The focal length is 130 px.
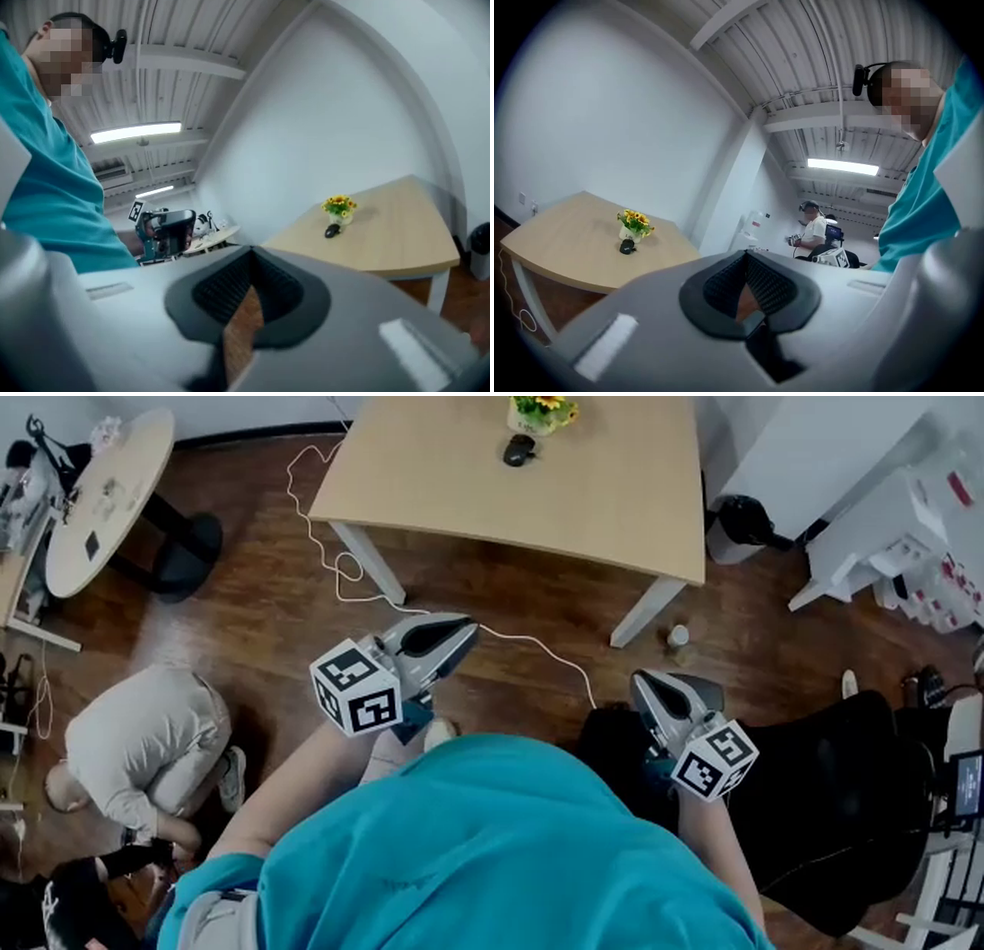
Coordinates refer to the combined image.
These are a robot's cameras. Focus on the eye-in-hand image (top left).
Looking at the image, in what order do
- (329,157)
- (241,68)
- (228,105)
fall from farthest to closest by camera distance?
(228,105) > (241,68) > (329,157)

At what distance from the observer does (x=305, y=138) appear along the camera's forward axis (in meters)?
1.266

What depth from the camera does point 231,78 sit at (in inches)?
64.75

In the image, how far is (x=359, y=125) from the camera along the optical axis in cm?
82.3

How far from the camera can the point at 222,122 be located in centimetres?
221.1

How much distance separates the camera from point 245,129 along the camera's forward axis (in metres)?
1.965

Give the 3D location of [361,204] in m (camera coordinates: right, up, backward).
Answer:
(0.766, -0.074, -0.730)

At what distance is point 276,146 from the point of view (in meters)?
1.602

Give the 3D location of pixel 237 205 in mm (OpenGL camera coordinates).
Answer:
(-161, -210, -2863)

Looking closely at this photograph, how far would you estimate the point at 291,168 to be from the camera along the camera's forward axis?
153.2 cm

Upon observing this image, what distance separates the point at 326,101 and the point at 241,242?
3189 millimetres

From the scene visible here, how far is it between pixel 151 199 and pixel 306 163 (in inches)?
202.95

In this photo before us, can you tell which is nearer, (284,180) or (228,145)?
(284,180)

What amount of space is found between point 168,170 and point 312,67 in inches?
166.62

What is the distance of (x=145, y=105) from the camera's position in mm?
1565

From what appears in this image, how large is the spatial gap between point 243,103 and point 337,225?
6.691ft
